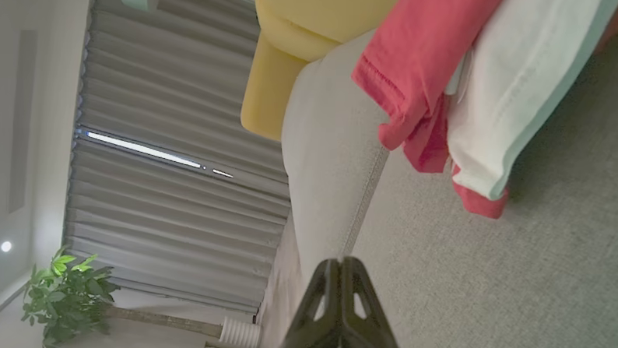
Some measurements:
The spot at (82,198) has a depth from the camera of 376.0 centimetres.
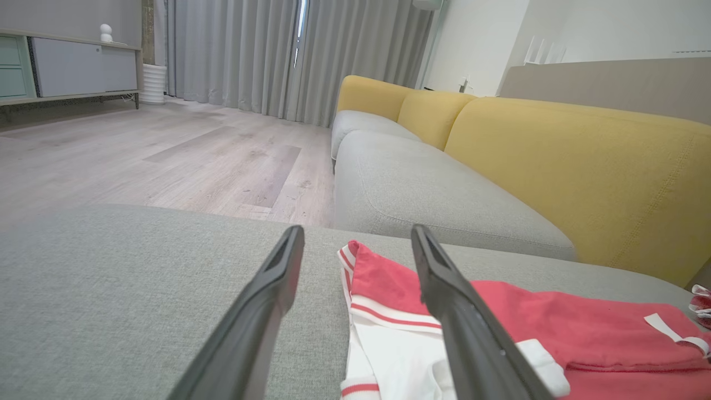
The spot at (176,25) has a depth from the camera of 290.0 centimetres.
